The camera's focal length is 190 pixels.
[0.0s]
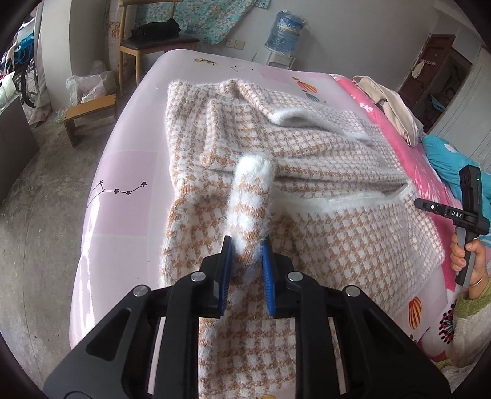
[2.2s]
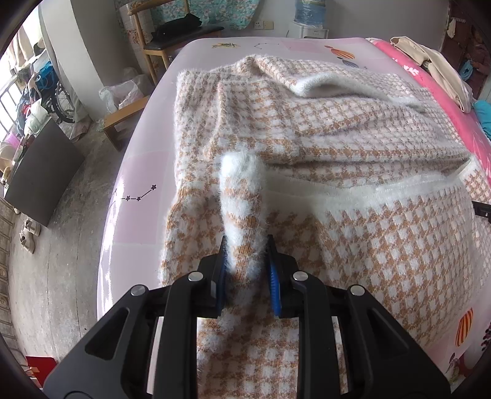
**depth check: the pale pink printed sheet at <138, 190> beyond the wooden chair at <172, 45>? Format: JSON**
{"answer": false}

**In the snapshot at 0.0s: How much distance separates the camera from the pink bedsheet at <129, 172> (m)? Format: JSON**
{"answer_m": 0.162}

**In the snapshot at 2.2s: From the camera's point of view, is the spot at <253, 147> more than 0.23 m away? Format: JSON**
{"answer": false}

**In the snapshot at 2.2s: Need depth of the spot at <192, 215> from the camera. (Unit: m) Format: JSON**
{"answer_m": 0.121}

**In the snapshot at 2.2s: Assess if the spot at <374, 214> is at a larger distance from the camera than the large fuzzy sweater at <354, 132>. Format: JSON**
{"answer": false}

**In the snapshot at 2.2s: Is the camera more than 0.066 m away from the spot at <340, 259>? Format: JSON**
{"answer": true}

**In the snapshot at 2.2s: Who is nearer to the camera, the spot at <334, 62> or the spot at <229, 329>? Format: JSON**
{"answer": "spot at <229, 329>"}

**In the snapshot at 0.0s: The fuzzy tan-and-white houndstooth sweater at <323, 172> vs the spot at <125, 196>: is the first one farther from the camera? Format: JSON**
{"answer": true}

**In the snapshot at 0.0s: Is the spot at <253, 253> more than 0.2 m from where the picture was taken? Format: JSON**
{"answer": false}

